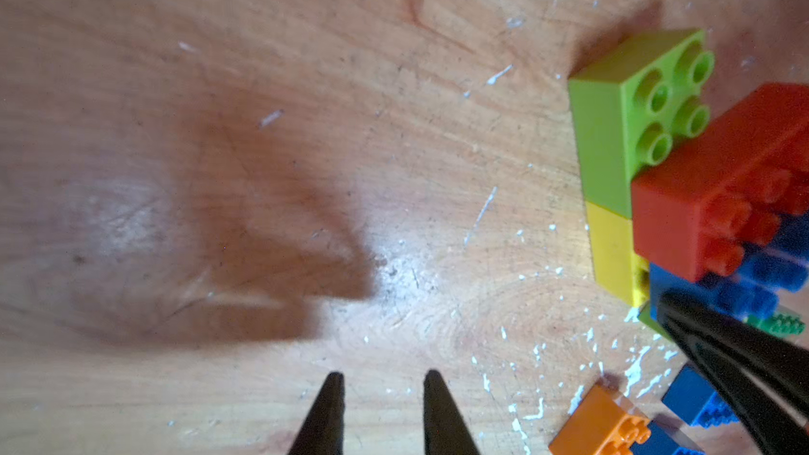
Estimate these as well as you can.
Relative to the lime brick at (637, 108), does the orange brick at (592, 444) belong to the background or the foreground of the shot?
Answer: the background
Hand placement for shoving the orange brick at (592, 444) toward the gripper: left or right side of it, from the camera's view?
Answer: right
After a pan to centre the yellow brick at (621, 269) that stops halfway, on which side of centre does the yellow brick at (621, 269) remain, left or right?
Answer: right
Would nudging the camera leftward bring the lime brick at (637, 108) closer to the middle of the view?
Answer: no
